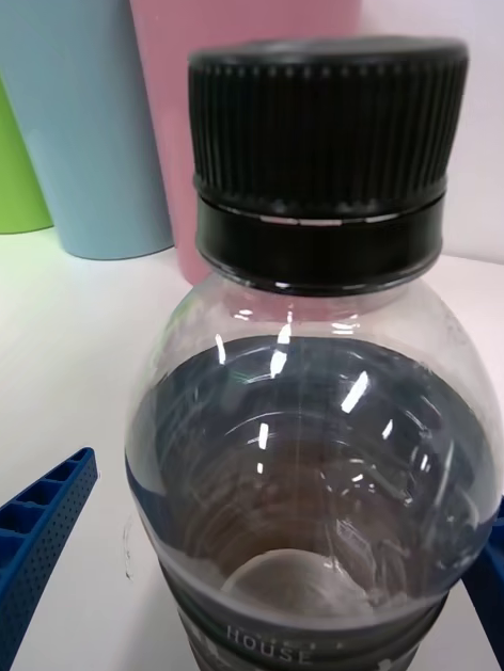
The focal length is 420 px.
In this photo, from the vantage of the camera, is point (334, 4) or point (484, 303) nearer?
point (334, 4)

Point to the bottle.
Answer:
[317, 420]

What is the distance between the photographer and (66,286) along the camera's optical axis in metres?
0.382

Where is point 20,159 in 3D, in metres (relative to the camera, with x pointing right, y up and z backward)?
(-0.243, 0.185, -0.435)

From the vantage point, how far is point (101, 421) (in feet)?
0.813

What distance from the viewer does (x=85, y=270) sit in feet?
1.333

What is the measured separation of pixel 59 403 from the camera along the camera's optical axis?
0.859 ft

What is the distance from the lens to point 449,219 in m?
0.387

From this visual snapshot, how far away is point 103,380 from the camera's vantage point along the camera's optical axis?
0.911 feet

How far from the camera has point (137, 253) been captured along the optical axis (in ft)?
1.374

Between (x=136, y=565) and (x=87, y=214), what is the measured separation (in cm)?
31.8

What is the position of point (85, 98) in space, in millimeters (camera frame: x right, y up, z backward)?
(-132, 189, -330)

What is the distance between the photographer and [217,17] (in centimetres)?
23.5

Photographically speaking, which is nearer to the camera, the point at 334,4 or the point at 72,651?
the point at 72,651

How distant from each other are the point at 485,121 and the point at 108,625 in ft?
1.355

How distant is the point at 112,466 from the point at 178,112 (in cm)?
22.7

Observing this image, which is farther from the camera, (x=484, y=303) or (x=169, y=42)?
(x=484, y=303)

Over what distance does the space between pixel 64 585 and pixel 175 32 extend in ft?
0.976
